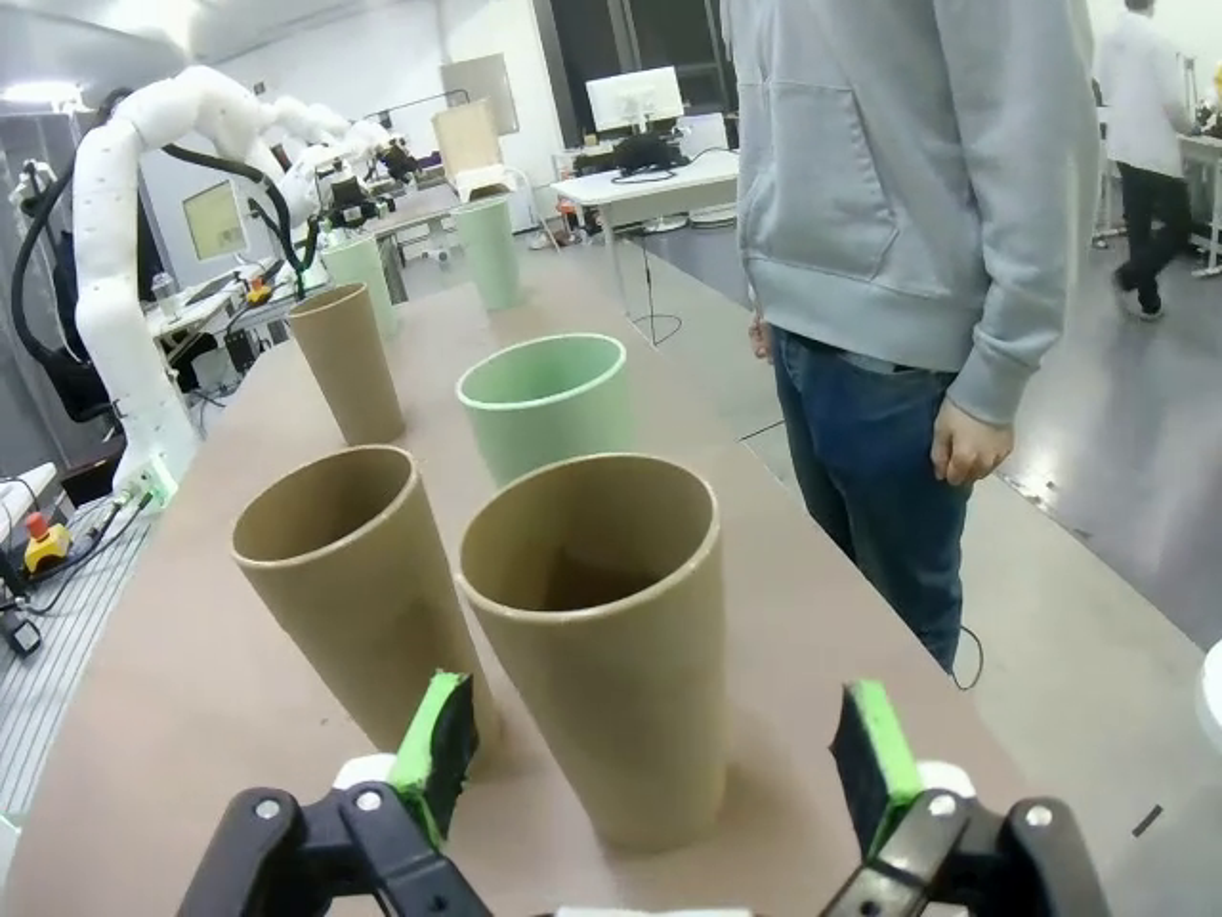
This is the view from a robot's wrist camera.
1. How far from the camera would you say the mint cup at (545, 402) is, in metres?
0.309 m
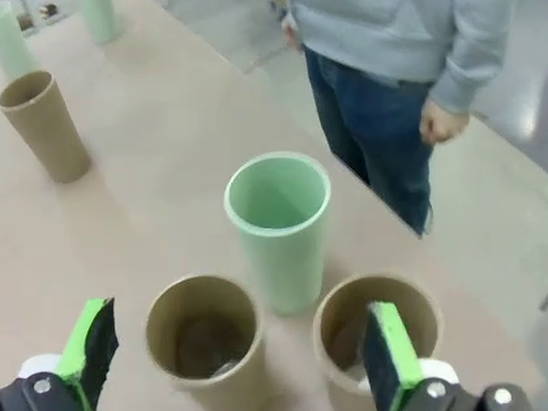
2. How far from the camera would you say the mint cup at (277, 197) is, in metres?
0.444 m
